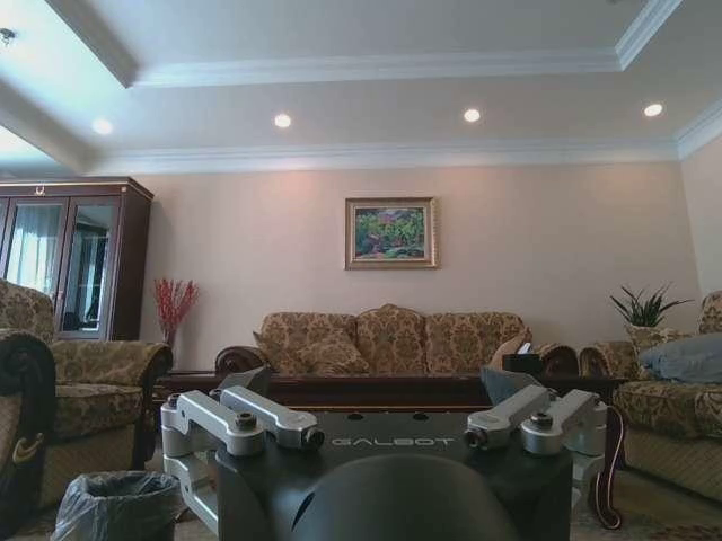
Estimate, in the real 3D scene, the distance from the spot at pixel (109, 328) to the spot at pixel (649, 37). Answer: about 14.0 ft
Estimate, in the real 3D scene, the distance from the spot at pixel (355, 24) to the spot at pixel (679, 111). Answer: about 8.9 ft
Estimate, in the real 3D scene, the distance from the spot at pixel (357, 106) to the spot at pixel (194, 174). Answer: about 5.5 ft
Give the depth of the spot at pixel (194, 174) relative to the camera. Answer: about 13.5 ft
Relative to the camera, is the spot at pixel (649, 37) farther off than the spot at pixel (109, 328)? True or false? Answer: false
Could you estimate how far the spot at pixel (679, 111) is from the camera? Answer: about 11.5 ft
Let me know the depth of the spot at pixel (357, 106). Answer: about 11.3 ft
